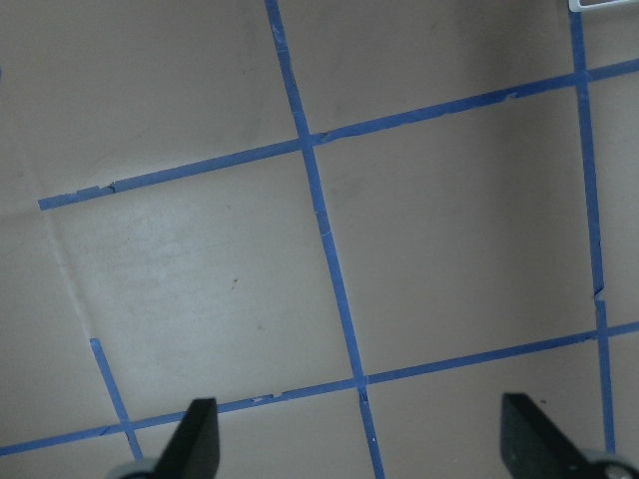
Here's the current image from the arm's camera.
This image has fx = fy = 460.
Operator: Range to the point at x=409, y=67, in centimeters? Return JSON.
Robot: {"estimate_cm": 38.7}
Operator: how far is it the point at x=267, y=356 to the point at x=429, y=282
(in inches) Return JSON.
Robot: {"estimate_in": 6.9}
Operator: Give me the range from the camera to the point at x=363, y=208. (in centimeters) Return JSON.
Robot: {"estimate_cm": 41.7}
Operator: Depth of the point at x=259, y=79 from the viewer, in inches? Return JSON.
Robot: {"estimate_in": 15.4}
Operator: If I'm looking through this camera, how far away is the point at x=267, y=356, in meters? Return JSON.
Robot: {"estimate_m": 0.456}
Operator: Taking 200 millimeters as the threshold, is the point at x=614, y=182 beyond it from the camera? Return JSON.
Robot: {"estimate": true}
